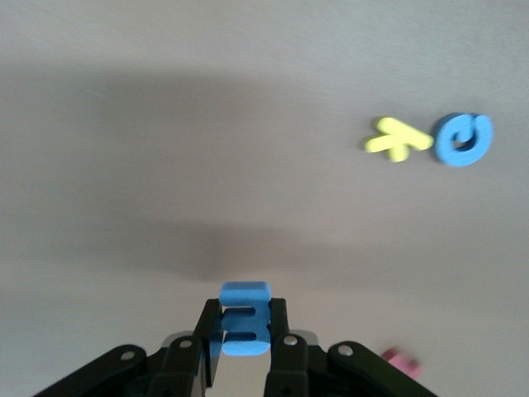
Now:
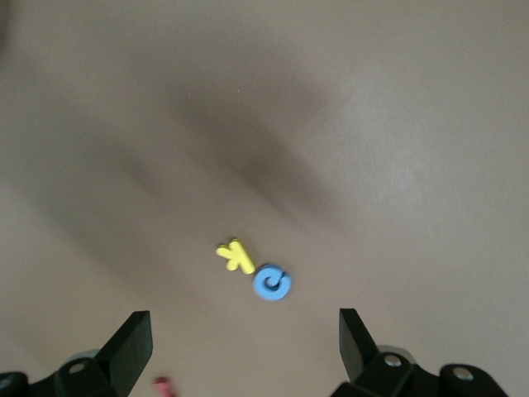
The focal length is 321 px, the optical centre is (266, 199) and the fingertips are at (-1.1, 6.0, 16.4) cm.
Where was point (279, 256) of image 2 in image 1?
[453, 97]
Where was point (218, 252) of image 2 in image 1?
[370, 149]
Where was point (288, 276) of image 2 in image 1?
[483, 115]
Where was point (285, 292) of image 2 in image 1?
[490, 137]
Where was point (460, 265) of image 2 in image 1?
out of view
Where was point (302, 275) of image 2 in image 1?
[499, 102]
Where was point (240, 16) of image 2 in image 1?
out of view
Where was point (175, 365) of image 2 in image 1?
[394, 336]
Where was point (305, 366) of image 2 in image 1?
out of view
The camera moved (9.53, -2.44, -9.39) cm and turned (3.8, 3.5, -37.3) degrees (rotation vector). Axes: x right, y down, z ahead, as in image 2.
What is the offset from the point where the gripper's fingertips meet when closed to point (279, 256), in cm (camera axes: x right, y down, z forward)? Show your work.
In image 1: (453, 97)
Lens distortion: small
Corrected for the turn = (453, 97) rotated by (-3.8, -3.5, 37.3) degrees = (443, 243)
Disparity in x = 443 - 279 = 164 px
Pixels from centre = 443 - 266 = 177 px
Depth = (focal length * move right - pixels from centre * move ahead) / disparity = (321 * 9.53 - 177 * (-9.39)) / 164 = (3059.13 - (-1662.03)) / 164 = 4721.16 / 164 = 28.8 cm
Right of the camera = (x - centre x) * depth / focal length = (279 - 266) * 28.8 / 321 = 1.2 cm
Down from the camera = (y - centre y) * depth / focal length = (256 - 199) * 28.8 / 321 = 5.1 cm
From the fingertips = (right, down, depth) - fingertips = (1.2, 5.1, 28.8) - (-1.1, 6.0, 16.4) = (2.3, -0.9, 12.4) cm
Between the fingers? no
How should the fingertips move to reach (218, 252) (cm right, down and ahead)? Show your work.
In image 1: (370, 149)
Lens distortion: small
Corrected for the turn = (370, 149) rotated by (-3.8, -3.5, 37.3) degrees = (352, 235)
Disparity in x = 352 - 218 = 134 px
Pixels from centre = 352 - 266 = 86 px
Depth = (focal length * move right - pixels from centre * move ahead) / disparity = (321 * 9.53 - 86 * (-9.39)) / 134 = (3059.13 - (-807.54)) / 134 = 3866.67 / 134 = 28.9 cm
Right of the camera = (x - centre x) * depth / focal length = (218 - 266) * 28.9 / 321 = -4.3 cm
Down from the camera = (y - centre y) * depth / focal length = (252 - 199) * 28.9 / 321 = 4.8 cm
From the fingertips = (right, down, depth) - fingertips = (-4.3, 4.8, 28.9) - (-1.1, 6.0, 16.4) = (-3.2, -1.2, 12.5) cm
Between the fingers? no
